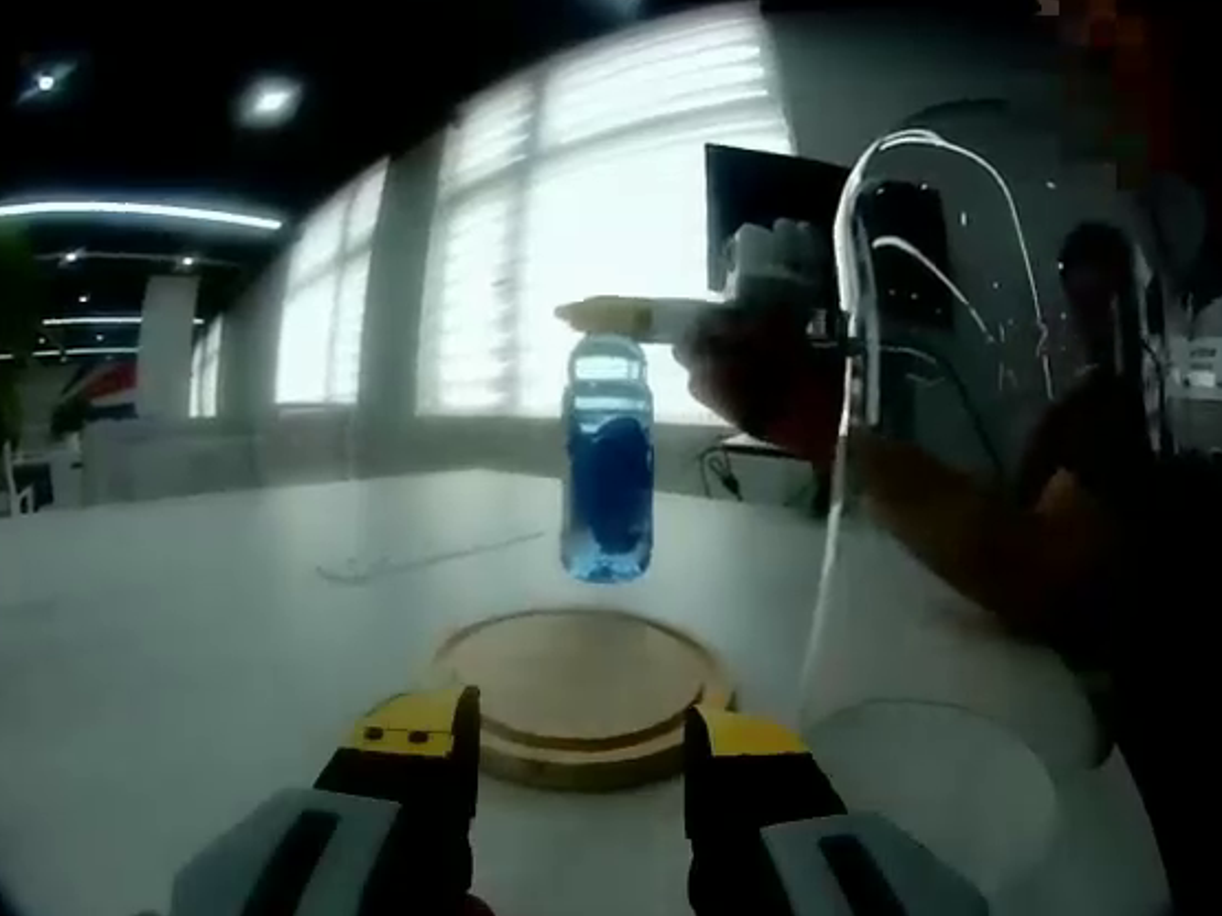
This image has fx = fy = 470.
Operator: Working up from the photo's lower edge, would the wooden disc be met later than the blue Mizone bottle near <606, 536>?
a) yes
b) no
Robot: b) no
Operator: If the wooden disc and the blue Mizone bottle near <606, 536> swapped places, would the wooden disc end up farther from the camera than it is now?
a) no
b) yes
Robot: b) yes
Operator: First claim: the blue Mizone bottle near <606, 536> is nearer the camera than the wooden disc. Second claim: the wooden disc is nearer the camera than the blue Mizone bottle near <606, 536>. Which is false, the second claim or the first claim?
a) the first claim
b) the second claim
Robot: a) the first claim
